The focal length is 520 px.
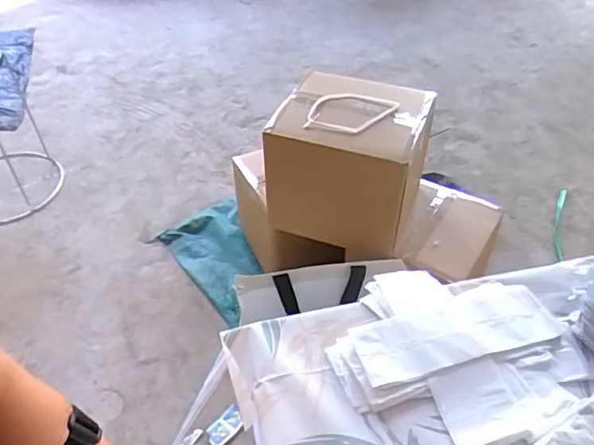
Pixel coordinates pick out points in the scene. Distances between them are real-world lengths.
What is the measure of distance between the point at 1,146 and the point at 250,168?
94.4cm

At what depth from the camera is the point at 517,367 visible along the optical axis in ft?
2.046

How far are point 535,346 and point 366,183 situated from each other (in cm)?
45.1

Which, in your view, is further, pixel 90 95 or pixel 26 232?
pixel 90 95

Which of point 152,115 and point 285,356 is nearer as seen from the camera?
point 285,356

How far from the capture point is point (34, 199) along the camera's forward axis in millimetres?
1731

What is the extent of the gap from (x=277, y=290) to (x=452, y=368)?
517 millimetres

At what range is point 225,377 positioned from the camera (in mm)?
1188

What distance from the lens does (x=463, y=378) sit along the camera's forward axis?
610mm

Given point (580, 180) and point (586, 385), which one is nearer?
point (586, 385)

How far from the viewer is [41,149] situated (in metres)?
1.844

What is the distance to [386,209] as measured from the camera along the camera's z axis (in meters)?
1.027

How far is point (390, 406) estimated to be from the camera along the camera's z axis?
1.939 ft

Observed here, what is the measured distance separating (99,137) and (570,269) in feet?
5.391

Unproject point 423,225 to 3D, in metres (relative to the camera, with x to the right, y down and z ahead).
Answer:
(0.280, 0.006, 1.161)

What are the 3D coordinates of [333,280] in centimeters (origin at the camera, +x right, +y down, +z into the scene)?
(7.7, 12.3, 110.2)

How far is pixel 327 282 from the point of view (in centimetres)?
110.6

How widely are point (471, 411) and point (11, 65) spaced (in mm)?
2415

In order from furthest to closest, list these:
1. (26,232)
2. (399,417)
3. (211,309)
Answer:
(26,232), (211,309), (399,417)

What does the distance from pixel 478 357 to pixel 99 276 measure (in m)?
1.118

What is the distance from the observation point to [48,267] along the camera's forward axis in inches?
58.43

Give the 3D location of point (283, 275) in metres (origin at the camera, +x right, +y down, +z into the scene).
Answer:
(-0.028, 0.108, 1.067)

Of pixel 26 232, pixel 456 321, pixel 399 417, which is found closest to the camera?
pixel 399 417
